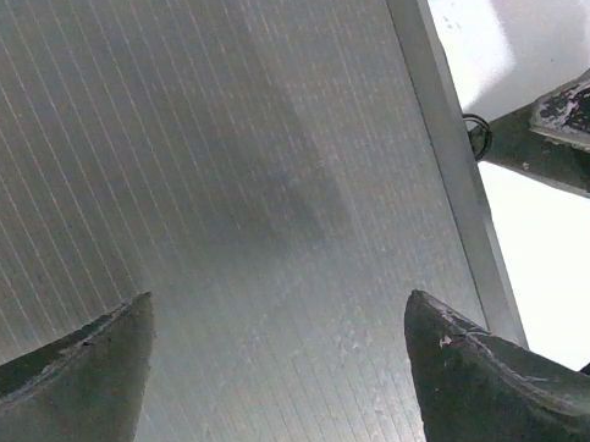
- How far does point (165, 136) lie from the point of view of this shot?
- 14.7 centimeters
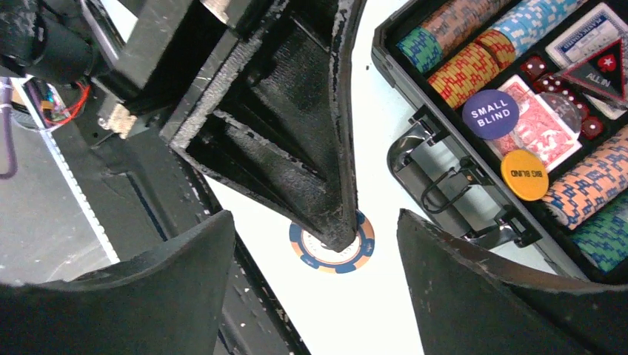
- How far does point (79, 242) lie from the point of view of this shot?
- 36.8 centimeters
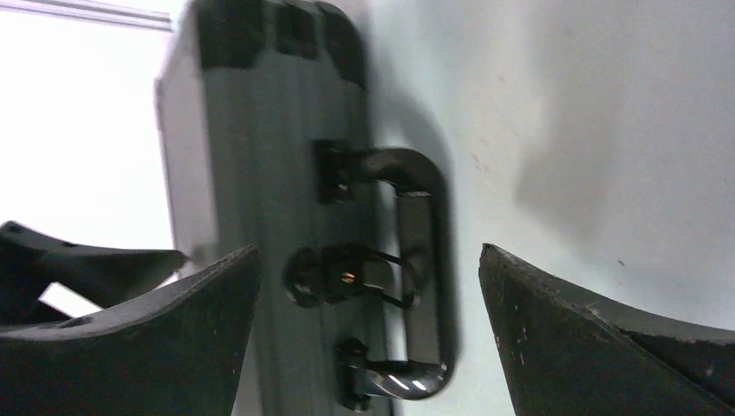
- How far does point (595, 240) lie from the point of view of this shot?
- 13.5 centimeters
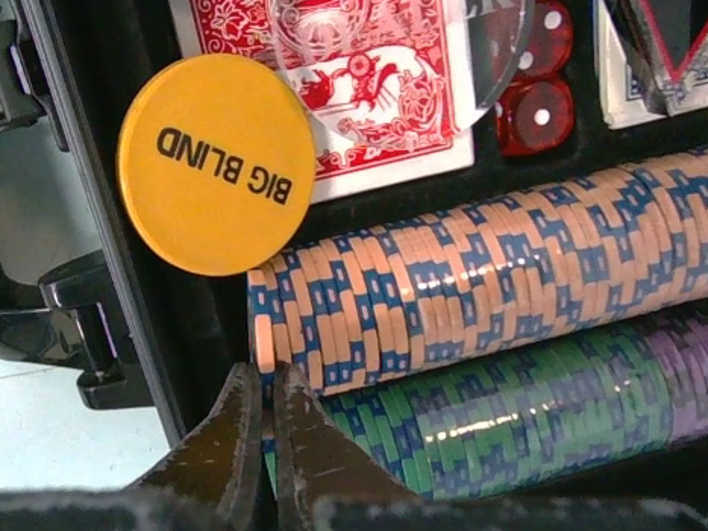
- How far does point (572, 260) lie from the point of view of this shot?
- 16.2 centimeters
